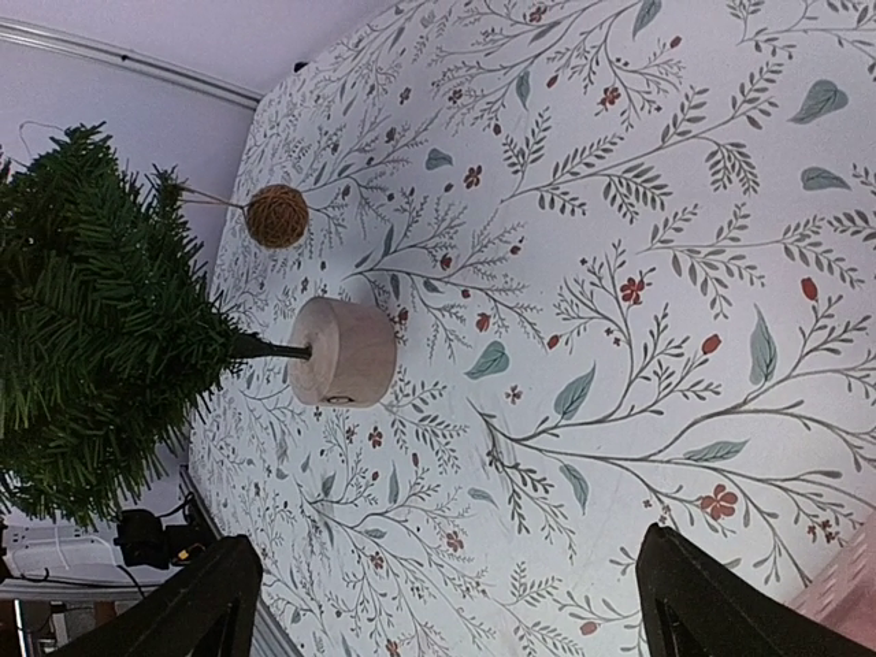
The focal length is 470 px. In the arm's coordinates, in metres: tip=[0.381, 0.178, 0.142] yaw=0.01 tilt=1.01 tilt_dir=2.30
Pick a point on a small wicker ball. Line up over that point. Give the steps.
Small wicker ball: at (278, 215)
Spot straight below the gripper: (664, 490)
Error right in the image ≈ -0.239 m
Error up in the image ≈ 0.201 m
Image right, in the arm's axes = (cos(yaw), sin(yaw)) = (cos(0.01), sin(0.01)) = (1.000, 0.010)
Image up, in the arm's axes = (-sin(yaw), cos(yaw)) = (-0.010, 1.000)
Move = error right · image right + error up · image up = -0.239 · (1.000, 0.010) + 0.201 · (-0.010, 1.000) = (-0.241, 0.199) m
New position = tip + move = (0.381, 0.178) + (-0.241, 0.199) = (0.140, 0.377) m
Length of the move = √((-0.241)² + 0.199²) = 0.313 m
Lined up already (within 0.02 m)? 0.313 ≥ 0.02, so no
